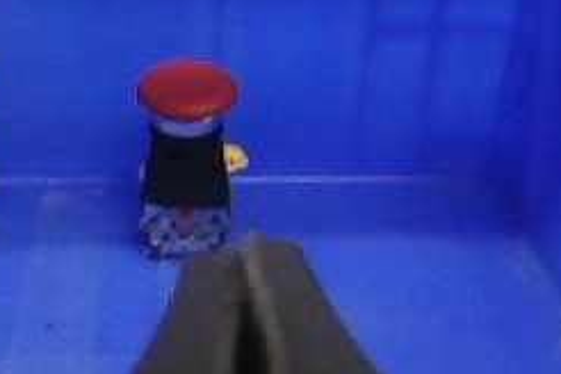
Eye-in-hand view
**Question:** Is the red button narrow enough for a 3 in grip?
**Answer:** yes

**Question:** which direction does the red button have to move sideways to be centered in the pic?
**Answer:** right

